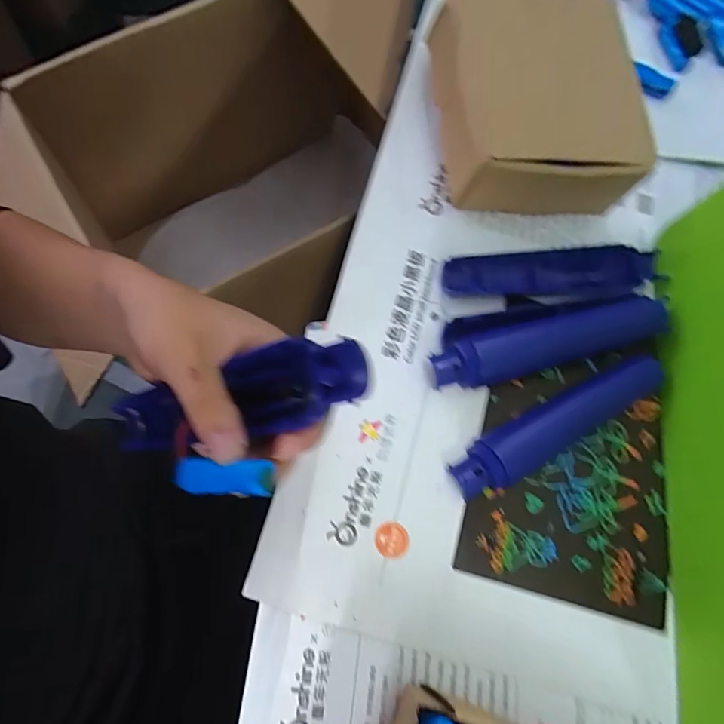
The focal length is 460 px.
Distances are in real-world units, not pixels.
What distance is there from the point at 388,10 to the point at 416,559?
777 millimetres

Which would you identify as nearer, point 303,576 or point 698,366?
point 303,576

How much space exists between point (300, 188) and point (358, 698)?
761 mm

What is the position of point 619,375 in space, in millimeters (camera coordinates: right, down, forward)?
(179, 13, 341)

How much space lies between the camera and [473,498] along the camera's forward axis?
31.1cm

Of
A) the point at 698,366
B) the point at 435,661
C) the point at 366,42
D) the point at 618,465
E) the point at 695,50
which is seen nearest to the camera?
the point at 435,661

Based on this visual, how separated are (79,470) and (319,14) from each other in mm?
723

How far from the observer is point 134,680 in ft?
1.103

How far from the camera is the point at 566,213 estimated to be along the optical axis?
405 millimetres

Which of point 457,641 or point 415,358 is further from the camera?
point 415,358

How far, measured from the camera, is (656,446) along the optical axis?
34.4 centimetres

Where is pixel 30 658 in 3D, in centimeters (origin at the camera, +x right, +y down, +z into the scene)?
(-26.8, 23.9, 31.7)

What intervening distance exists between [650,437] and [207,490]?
317 mm

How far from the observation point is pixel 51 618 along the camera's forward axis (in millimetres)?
336

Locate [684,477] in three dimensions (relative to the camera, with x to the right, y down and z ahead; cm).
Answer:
(26.3, 9.9, 39.3)

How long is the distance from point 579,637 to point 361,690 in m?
0.144

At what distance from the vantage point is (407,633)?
272 mm

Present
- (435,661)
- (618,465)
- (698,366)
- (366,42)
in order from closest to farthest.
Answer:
(435,661)
(618,465)
(698,366)
(366,42)

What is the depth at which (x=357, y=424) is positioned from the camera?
1.040 ft

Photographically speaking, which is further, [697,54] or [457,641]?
[697,54]

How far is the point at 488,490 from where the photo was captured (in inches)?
12.35

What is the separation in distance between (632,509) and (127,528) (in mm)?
405

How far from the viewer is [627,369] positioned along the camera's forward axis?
1.133 ft
